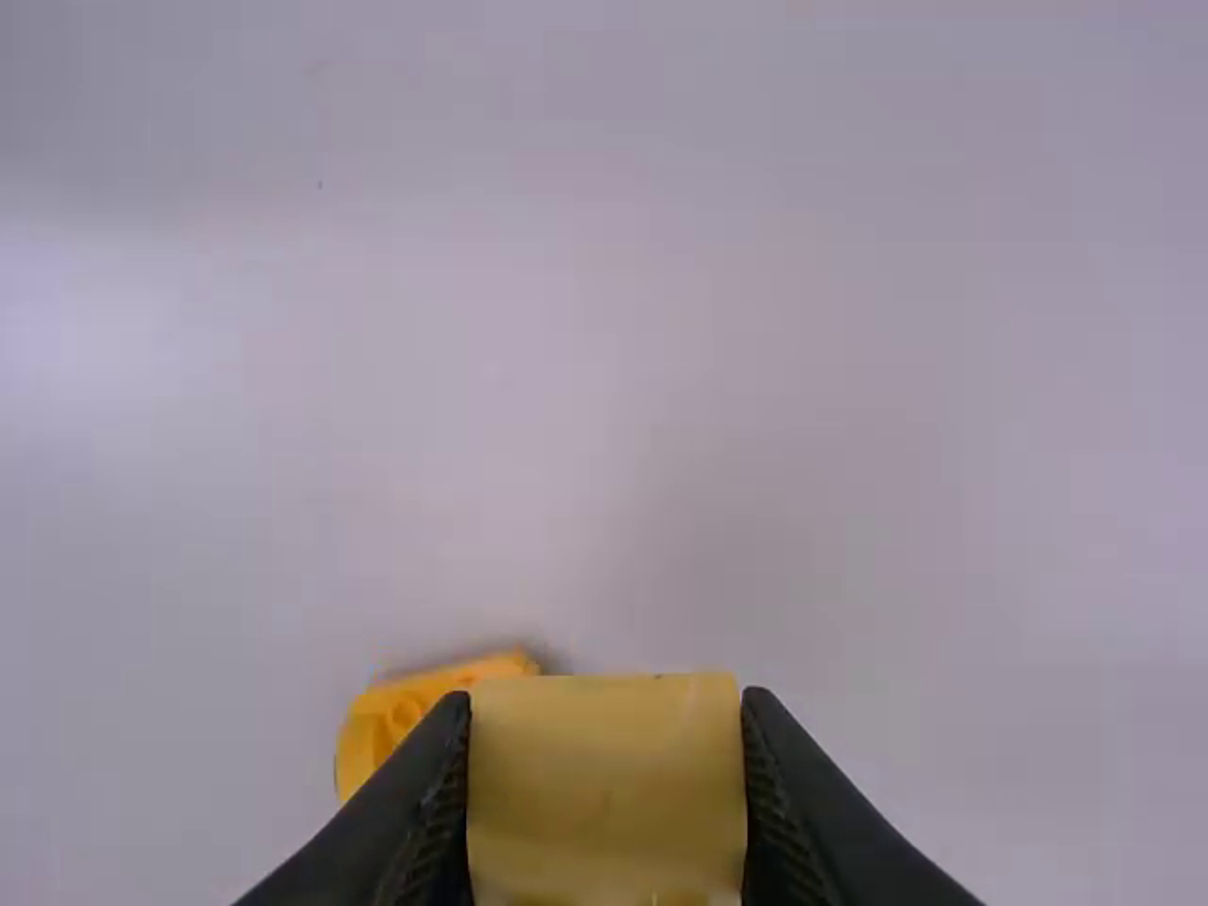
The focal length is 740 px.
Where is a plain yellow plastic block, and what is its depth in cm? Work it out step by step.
Position in the image: (606, 778)
Edge pixels: (469, 789), (742, 789)
Size in the image = 742 - 469 = 273 px
Physical size: about 3.1 cm
Distance from the camera = focal length * physical size / size in the image = 740 * 3.1 / 273 = 8.4 cm
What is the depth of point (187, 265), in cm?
22.5
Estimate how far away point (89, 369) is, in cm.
22.8
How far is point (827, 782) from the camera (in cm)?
6.8
